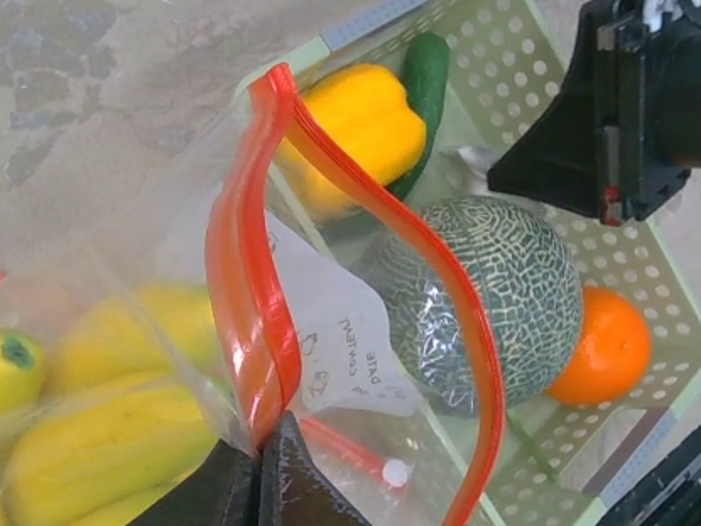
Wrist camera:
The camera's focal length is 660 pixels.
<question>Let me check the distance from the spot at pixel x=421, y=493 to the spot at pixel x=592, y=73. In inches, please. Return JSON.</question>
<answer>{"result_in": 9.4}</answer>
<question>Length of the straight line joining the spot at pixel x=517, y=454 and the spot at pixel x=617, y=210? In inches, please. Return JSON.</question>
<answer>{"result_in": 7.3}</answer>
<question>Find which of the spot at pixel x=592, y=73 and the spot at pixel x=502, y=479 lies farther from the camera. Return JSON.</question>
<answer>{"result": "spot at pixel x=502, y=479"}</answer>
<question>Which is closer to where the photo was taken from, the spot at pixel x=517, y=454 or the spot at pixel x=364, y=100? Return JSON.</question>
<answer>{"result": "spot at pixel x=364, y=100"}</answer>
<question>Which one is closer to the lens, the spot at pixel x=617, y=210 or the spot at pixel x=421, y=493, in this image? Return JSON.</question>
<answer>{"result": "spot at pixel x=617, y=210"}</answer>
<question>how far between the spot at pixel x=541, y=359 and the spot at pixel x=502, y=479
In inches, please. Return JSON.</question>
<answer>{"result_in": 4.9}</answer>
